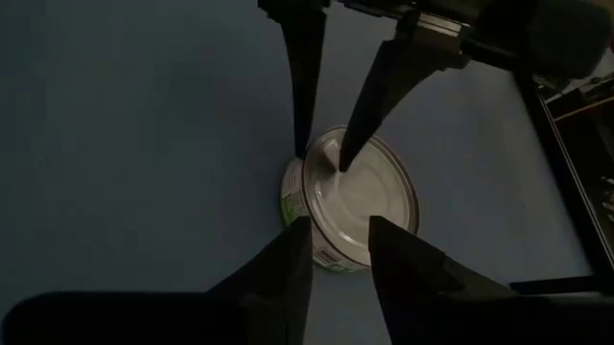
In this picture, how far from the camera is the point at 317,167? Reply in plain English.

From the viewpoint of this photo, the point at 317,167 is 17.2 cm away.

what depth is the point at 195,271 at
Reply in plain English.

In this image, the depth of the point at 195,271 is roughly 14.8 cm.

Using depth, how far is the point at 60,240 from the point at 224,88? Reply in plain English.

The distance of the point at 60,240 from the point at 224,88 is about 11.8 cm.

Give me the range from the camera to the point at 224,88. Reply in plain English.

The point at 224,88 has a depth from the camera of 19.7 cm.

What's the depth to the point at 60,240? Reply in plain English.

The range from the camera to the point at 60,240 is 12.6 cm.

